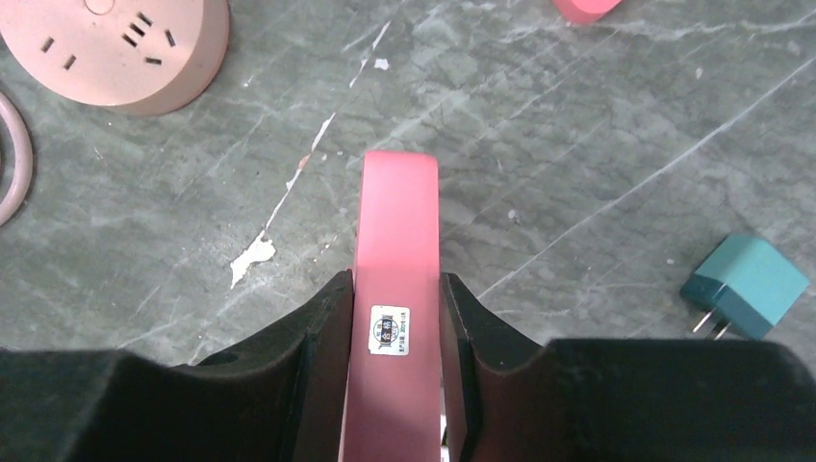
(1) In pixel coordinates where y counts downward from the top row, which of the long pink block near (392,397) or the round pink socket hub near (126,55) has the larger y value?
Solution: the long pink block
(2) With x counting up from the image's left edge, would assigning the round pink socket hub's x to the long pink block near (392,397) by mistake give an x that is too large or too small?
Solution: too small
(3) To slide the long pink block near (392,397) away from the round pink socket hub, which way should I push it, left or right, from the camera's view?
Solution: right
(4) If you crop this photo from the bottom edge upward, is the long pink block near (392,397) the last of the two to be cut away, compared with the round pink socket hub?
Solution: no
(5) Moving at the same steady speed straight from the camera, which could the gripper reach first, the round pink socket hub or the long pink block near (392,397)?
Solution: the long pink block
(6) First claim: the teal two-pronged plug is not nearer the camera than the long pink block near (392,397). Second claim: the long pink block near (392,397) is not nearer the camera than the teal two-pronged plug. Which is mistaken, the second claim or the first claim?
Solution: the second claim
